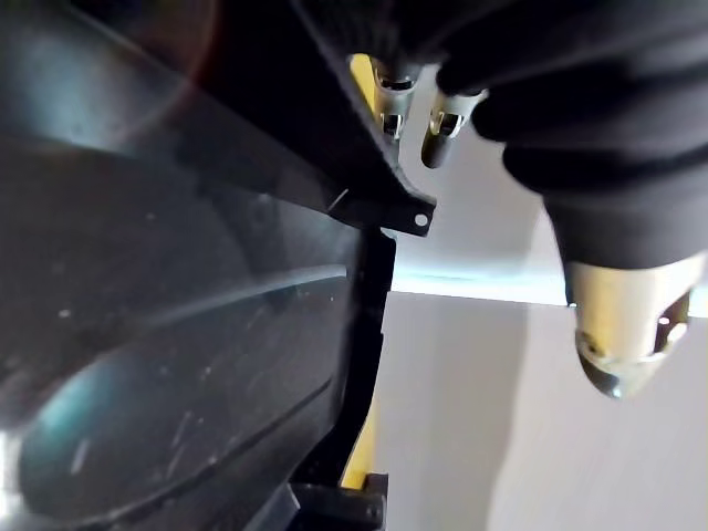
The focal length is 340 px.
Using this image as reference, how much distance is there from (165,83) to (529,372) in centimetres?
79.5

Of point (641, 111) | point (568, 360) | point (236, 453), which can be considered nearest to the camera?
point (641, 111)

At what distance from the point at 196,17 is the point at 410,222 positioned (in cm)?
12.4

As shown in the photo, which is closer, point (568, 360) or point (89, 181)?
point (89, 181)

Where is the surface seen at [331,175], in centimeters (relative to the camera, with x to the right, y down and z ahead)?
(-1.3, -4.5, 14.0)

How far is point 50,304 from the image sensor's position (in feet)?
0.318

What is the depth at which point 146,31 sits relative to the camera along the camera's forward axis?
4.16 inches

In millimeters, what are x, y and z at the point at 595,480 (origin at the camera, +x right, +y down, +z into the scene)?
(500, 419, 746)

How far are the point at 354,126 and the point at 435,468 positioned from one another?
91.6 centimetres

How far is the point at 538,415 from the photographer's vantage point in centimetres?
75.3

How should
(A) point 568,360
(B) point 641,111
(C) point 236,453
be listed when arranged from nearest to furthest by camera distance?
(B) point 641,111, (C) point 236,453, (A) point 568,360

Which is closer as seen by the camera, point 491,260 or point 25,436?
point 25,436

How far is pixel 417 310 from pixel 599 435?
0.453m

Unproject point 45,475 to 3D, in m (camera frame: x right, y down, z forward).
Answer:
(-0.094, 0.056, 0.101)

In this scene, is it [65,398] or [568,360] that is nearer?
[65,398]

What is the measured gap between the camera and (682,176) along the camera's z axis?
0.308 ft

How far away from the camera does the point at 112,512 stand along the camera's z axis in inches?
3.18

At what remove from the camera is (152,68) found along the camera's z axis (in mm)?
116

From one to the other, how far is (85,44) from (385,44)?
0.262 ft

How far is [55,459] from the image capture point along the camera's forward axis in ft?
0.340

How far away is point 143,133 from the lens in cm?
11.8

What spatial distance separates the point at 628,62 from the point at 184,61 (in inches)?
5.35

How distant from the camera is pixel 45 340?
0.097 metres
